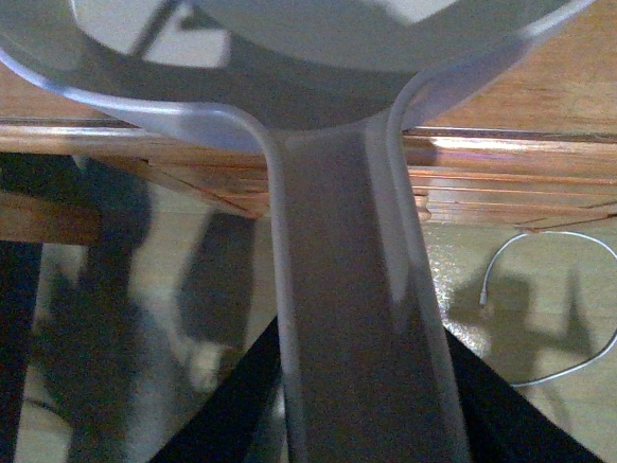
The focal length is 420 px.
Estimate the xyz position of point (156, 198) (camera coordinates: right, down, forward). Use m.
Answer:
(-0.248, -0.054, 0.693)

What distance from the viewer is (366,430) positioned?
72mm

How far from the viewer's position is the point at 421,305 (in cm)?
7.5

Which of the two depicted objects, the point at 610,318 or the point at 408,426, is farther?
the point at 610,318

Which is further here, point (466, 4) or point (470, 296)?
point (470, 296)

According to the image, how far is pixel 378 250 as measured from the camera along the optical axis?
0.280 ft

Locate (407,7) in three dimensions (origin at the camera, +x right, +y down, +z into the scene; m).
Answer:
(0.038, -0.087, 0.163)

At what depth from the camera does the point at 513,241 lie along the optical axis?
0.63 metres

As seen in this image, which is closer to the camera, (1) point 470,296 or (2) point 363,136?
(2) point 363,136

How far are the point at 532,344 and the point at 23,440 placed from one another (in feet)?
2.67

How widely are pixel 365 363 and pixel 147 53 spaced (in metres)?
0.15

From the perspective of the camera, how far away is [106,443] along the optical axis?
668 mm

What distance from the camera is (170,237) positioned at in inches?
26.97

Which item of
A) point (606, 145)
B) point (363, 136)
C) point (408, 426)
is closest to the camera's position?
point (408, 426)

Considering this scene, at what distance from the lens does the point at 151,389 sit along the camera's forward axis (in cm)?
66.8

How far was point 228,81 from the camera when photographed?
171 mm

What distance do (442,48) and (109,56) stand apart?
131mm

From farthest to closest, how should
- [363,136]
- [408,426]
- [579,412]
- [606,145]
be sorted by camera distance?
[579,412]
[606,145]
[363,136]
[408,426]

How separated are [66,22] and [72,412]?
2.277 feet

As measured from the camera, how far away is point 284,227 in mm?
83

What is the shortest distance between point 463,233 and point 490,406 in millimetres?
602

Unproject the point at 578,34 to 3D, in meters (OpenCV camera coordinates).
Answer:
(0.099, -0.072, 0.153)

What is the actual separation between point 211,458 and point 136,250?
0.68 metres
